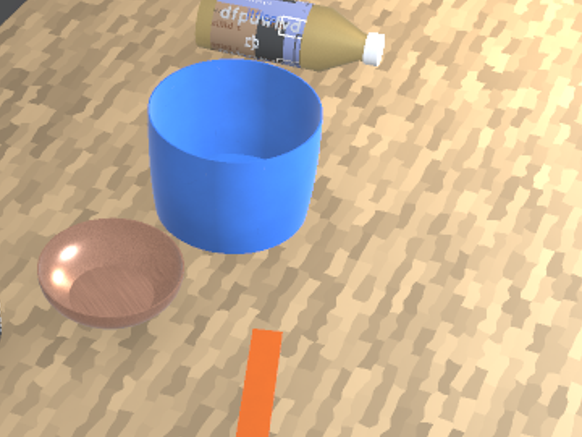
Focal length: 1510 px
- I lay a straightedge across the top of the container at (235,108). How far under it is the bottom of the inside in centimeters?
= 9.5
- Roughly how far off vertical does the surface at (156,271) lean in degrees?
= 54
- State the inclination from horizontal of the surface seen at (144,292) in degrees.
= 1
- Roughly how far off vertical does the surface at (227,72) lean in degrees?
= 0
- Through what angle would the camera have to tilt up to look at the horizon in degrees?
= 40
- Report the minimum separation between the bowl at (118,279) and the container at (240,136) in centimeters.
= 2.8
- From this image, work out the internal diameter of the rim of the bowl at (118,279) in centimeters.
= 11.0
